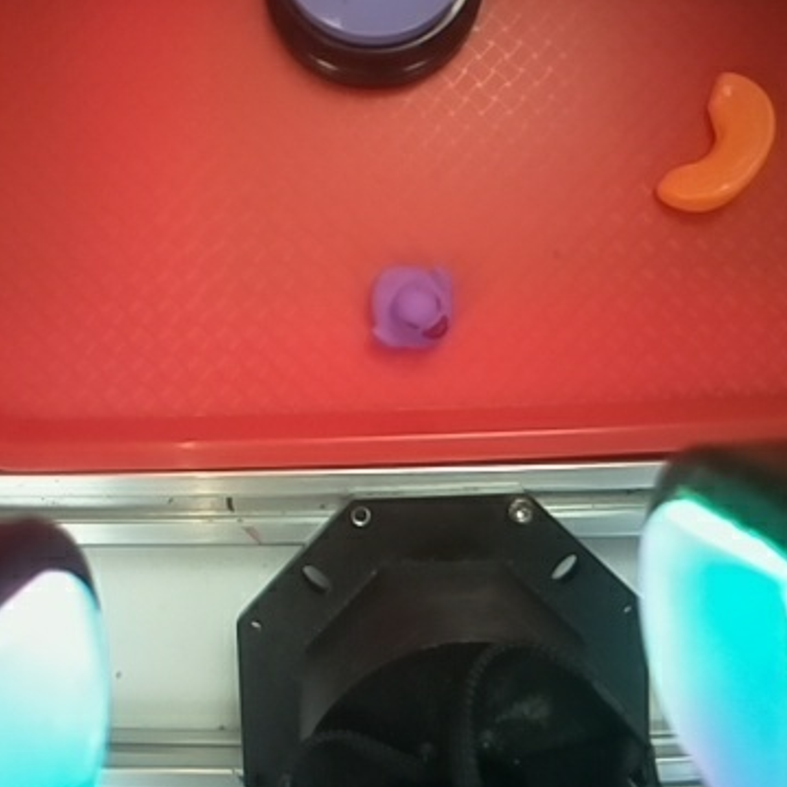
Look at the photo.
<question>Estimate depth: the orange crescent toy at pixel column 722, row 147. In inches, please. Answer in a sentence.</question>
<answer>From the lens, the orange crescent toy at pixel column 722, row 147 is about 11.1 in away.</answer>
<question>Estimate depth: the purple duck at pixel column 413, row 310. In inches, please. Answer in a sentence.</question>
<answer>From the lens, the purple duck at pixel column 413, row 310 is about 10.6 in away.</answer>
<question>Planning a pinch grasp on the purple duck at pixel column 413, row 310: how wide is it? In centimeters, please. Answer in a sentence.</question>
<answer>To grasp the purple duck at pixel column 413, row 310, the gripper must open about 3.1 cm.</answer>
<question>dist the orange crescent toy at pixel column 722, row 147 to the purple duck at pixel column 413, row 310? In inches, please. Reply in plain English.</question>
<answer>Straight-line distance, the orange crescent toy at pixel column 722, row 147 to the purple duck at pixel column 413, row 310: 5.5 in.</answer>
